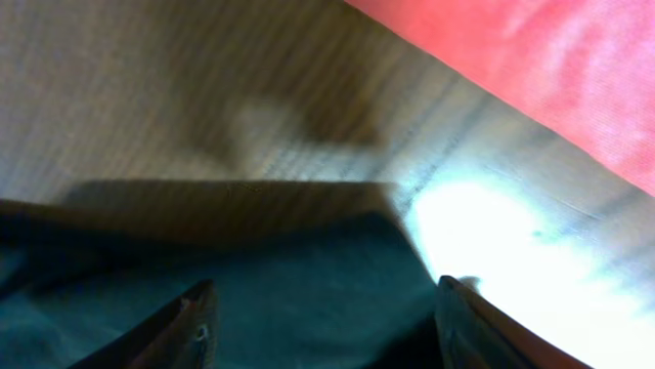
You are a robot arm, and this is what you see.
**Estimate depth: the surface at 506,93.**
106 mm

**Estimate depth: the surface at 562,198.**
118 mm

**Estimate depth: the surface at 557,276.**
130 mm

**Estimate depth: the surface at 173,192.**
131 mm

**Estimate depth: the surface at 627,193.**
115 mm

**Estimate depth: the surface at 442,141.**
114 mm

